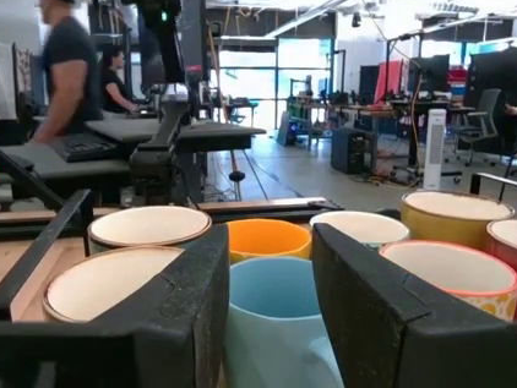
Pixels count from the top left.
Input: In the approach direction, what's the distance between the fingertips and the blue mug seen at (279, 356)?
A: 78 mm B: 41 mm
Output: A
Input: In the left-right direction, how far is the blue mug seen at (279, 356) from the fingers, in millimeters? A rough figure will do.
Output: Right by 14 mm.
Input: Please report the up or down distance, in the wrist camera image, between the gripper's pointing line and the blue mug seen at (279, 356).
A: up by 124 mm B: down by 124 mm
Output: B
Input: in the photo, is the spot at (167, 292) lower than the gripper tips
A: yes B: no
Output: A
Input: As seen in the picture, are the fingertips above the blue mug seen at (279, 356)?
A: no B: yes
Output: B
